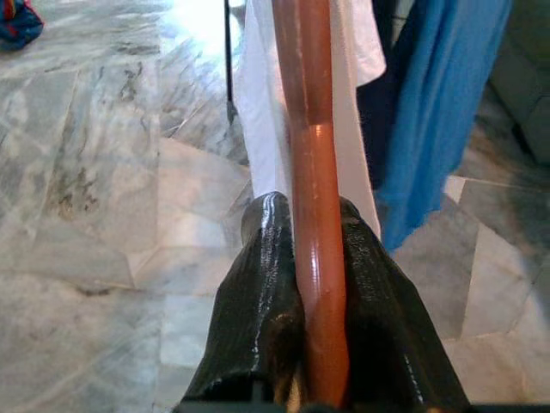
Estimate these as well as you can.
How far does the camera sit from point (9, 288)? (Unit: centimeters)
82.1 cm
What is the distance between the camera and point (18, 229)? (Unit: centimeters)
90.8 cm
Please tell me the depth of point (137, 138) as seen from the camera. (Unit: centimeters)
110.3 cm
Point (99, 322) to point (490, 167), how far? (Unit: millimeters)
1124 mm
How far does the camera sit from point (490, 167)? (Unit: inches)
40.3 in
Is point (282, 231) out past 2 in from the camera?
Yep
